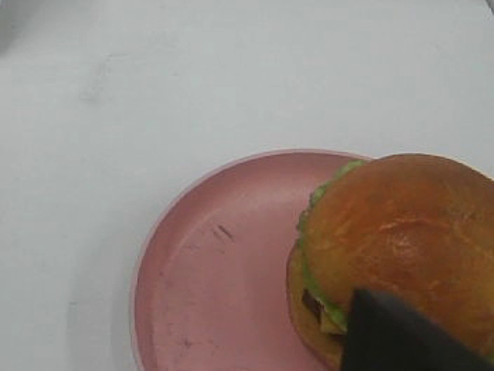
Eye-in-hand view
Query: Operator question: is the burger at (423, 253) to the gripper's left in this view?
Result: No.
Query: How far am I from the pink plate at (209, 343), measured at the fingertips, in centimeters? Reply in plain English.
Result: From the end effector fingertips to the pink plate at (209, 343) it is 26.3 centimetres.
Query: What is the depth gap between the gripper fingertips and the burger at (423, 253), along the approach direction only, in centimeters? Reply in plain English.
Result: To be level with the burger at (423, 253), the gripper must still advance 16.1 centimetres.
